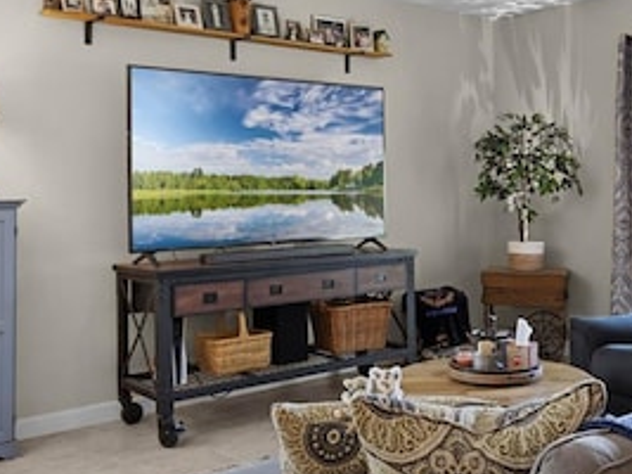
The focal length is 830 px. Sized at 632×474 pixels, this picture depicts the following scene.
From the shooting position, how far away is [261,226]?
5192 mm

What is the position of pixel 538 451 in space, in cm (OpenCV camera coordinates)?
(44, 42, 162)

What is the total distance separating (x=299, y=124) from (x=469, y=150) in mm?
1632

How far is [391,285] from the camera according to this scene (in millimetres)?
5275

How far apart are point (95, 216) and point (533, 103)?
10.6 feet

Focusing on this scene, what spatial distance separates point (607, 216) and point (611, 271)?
0.40 metres

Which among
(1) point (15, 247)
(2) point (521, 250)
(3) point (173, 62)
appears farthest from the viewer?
(2) point (521, 250)

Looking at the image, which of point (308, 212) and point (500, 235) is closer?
point (308, 212)

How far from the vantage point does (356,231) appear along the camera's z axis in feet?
18.5

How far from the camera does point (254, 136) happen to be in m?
5.14

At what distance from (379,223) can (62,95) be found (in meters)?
2.20

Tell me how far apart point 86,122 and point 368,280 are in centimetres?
186

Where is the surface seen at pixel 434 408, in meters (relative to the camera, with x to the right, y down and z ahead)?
(0.26, 0.37, 1.80)

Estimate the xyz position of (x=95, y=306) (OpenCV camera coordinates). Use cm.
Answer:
(-120, 38, 484)

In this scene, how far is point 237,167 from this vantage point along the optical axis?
200 inches

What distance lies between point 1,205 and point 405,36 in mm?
3083

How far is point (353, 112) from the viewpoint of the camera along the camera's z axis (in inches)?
219

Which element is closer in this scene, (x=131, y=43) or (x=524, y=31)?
(x=131, y=43)

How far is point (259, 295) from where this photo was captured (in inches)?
185

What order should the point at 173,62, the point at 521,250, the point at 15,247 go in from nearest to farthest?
the point at 15,247 < the point at 173,62 < the point at 521,250

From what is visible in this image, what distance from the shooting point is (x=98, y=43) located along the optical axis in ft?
15.7

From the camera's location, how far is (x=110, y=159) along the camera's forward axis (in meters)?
4.86
